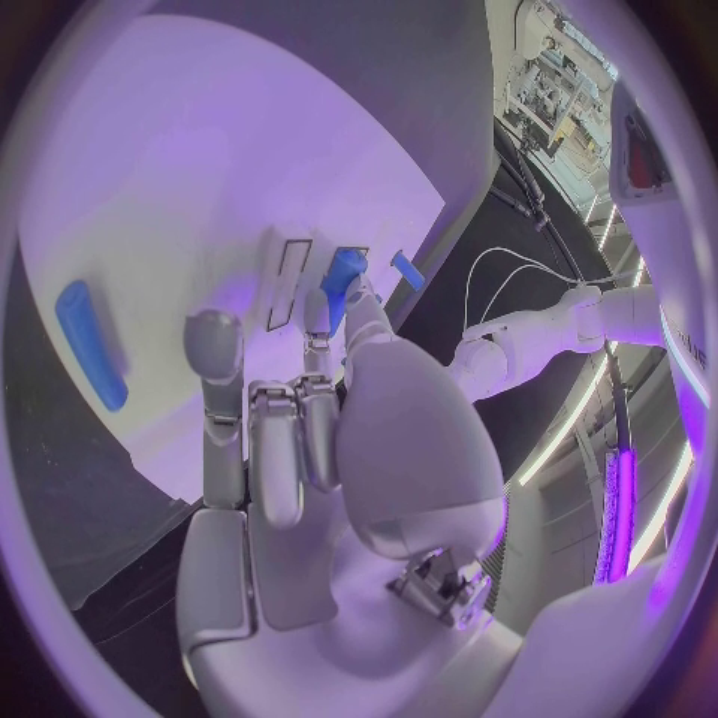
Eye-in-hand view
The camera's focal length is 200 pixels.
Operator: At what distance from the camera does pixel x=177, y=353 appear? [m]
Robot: 0.087
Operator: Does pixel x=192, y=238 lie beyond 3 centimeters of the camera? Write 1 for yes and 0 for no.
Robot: 1
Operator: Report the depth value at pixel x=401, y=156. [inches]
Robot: 4.8
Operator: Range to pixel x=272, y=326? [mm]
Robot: 135
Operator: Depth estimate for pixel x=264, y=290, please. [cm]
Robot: 11.4
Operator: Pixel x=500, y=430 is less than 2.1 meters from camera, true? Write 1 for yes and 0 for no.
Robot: 1
